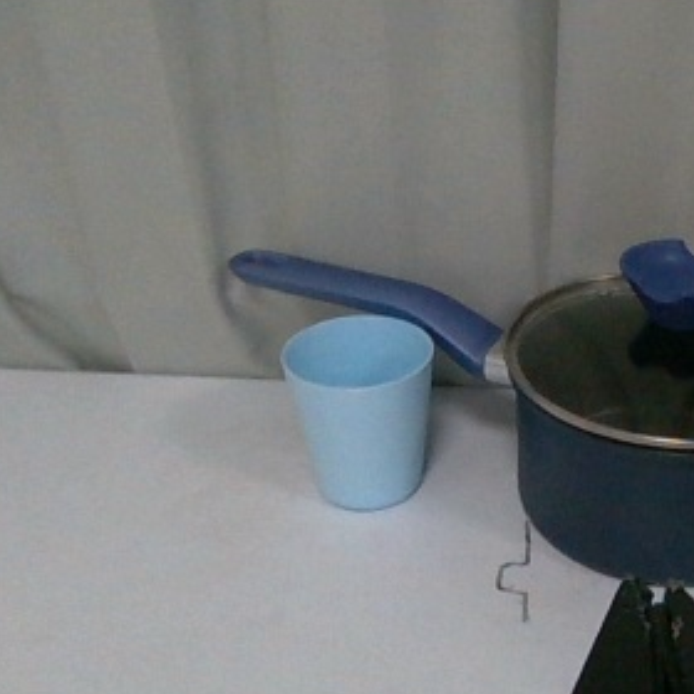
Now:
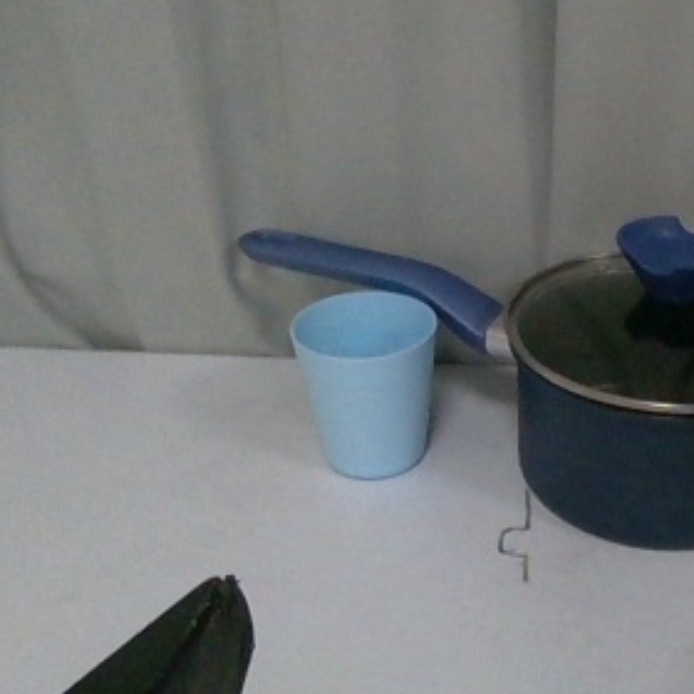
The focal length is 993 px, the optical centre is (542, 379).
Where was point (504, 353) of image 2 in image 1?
[502, 379]
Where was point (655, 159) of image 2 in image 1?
[659, 179]
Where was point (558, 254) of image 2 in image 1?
[560, 275]
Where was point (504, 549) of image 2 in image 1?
[503, 585]
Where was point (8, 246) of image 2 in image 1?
out of view
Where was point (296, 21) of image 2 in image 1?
[287, 36]
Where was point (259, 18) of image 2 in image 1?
[249, 33]
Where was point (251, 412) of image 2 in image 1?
[242, 438]
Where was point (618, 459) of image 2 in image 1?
[621, 495]
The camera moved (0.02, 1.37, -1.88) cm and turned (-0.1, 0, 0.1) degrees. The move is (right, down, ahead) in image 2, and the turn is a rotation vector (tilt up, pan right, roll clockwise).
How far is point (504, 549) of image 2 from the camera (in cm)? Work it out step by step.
Match in image 1: (503, 585)
Lens distortion: small
Without the rotation = (503, 585) rotated by (0.1, 0, -0.1) degrees = (503, 583)
Disparity in y = 583 - 549 = 34 px
Pixels from centre = 583 - 379 = 204 px
Depth = (focal length * move down - pixels from centre * move ahead) / disparity = (993 * 1.37 - 204 * (-1.88)) / 34 = (1360.41 - (-383.52)) / 34 = 1743.93 / 34 = 51.3 cm
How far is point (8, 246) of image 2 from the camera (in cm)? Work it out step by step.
Match in image 1: out of view, so can't triangulate
Depth by eye ~ 60.9 cm
